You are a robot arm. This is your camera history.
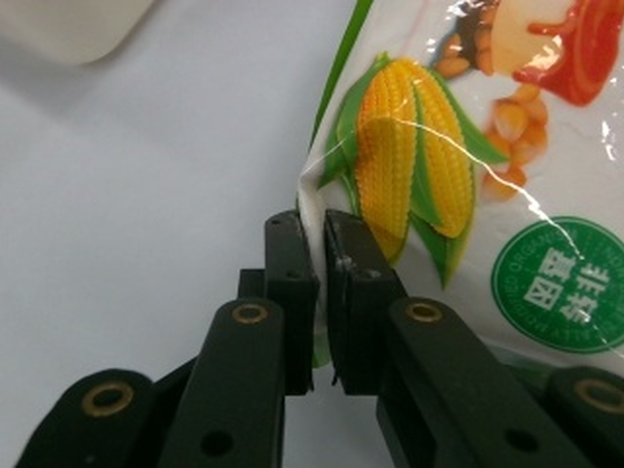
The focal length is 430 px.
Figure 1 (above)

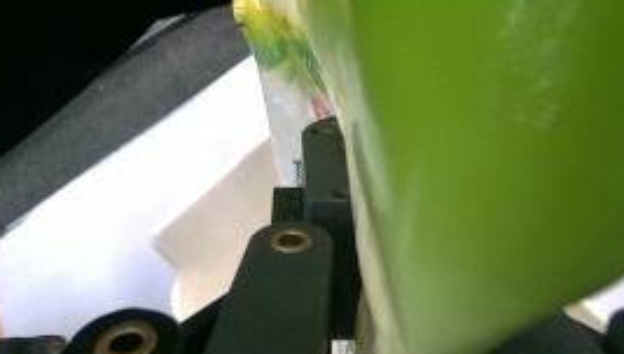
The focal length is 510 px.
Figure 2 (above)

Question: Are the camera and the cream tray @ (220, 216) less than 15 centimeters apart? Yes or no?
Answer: No.

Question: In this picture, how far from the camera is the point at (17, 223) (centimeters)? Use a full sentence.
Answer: Relative to the camera, the point at (17, 223) sits at a depth of 40.2 centimeters.

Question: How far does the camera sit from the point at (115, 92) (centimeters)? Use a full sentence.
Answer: The estimated depth of the point at (115, 92) from the camera is 136.2 centimeters.

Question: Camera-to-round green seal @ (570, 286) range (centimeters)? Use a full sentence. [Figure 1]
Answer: The round green seal @ (570, 286) lies at roughly 8.9 centimeters from the camera.

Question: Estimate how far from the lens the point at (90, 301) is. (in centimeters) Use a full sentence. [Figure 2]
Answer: In camera coordinates, the point at (90, 301) has a depth of 35.4 centimeters.

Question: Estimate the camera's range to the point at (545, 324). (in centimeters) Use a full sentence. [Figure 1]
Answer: Relative to the camera, the point at (545, 324) sits at a depth of 9.0 centimeters.

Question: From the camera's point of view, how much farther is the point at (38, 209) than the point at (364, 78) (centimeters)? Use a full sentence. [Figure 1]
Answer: Subtracting the depth of the point at (364, 78) from that of the point at (38, 209) gives 6.5 centimeters.

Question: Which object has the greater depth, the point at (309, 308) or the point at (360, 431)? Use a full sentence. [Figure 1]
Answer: Of the point at (309, 308) and the point at (360, 431), the camera is farther from the point at (360, 431).

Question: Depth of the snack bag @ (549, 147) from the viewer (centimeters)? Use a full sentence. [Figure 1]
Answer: Along the camera's viewing axis, the snack bag @ (549, 147) is 9.1 centimeters out.

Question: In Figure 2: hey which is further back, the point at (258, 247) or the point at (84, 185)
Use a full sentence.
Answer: As for the point at (258, 247) and the point at (84, 185), the farther away is the point at (84, 185).

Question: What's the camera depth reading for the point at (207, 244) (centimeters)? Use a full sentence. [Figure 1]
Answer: Relative to the camera, the point at (207, 244) sits at a depth of 14.3 centimeters.

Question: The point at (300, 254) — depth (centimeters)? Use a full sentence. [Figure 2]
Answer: The z-distance from the camera to the point at (300, 254) is 7.4 centimeters.

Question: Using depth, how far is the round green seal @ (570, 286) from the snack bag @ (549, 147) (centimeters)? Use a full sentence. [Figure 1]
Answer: The round green seal @ (570, 286) and the snack bag @ (549, 147) are 2.9 centimeters apart.

